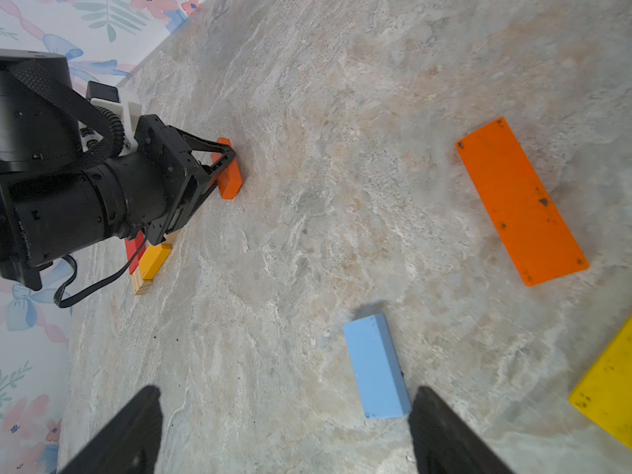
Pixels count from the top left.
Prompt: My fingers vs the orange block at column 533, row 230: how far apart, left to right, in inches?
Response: right 5.2 inches

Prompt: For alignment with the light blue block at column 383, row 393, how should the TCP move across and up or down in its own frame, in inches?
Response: right 2.4 inches, down 4.3 inches

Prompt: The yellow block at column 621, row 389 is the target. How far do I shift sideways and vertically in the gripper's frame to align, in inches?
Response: right 6.0 inches, down 1.8 inches

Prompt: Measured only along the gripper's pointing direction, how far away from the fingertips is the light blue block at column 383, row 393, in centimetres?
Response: 8.5 centimetres

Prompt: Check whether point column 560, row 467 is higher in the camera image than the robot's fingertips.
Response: no

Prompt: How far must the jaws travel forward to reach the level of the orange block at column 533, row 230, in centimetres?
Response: 9.7 centimetres

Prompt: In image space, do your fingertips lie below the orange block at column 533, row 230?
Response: yes

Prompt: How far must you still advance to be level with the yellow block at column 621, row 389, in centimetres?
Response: 4.1 centimetres

